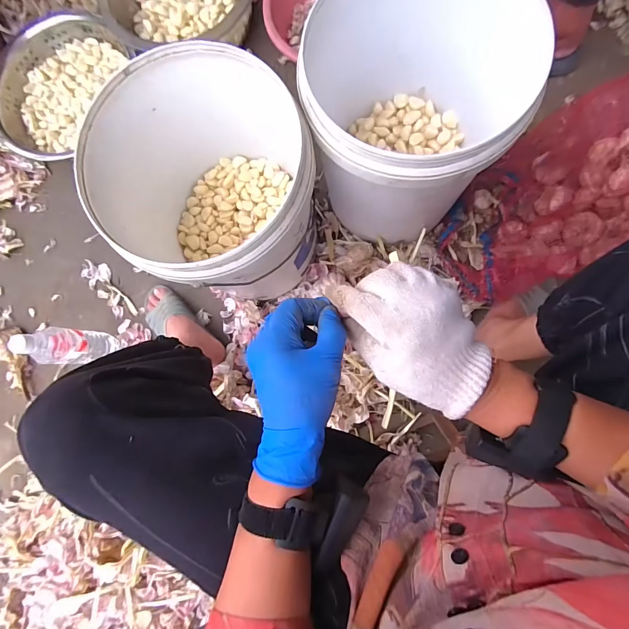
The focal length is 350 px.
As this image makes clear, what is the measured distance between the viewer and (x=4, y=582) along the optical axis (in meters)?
0.74

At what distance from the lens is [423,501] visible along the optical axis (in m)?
0.32

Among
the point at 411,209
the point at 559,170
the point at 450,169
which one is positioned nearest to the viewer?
the point at 450,169

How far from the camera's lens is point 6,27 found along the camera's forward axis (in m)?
0.82

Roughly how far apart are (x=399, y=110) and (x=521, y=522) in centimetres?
69.4

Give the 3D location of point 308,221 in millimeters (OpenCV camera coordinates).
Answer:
(-11, -155, 582)

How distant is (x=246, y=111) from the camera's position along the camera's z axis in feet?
2.03

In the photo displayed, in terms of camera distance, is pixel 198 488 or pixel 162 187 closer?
pixel 198 488

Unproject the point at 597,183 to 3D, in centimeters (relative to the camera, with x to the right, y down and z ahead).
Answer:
(54.6, -25.2, 67.9)

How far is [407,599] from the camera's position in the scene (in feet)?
0.89

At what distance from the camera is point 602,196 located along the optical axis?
664 millimetres

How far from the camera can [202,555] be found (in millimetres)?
303

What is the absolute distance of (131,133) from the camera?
0.53 metres

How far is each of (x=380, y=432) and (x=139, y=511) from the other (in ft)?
1.59

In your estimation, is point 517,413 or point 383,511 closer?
point 517,413

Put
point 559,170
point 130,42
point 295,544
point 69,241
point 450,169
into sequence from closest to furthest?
point 295,544
point 450,169
point 559,170
point 130,42
point 69,241

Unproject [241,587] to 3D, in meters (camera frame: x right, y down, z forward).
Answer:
(-0.054, 0.203, 0.261)

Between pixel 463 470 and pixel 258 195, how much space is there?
58.0 centimetres

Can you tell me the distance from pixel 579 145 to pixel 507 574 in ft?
2.52

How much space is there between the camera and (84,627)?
2.030ft

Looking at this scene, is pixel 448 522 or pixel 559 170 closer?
pixel 448 522

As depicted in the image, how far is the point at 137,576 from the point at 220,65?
33.32 inches

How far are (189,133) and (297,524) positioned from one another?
621 mm
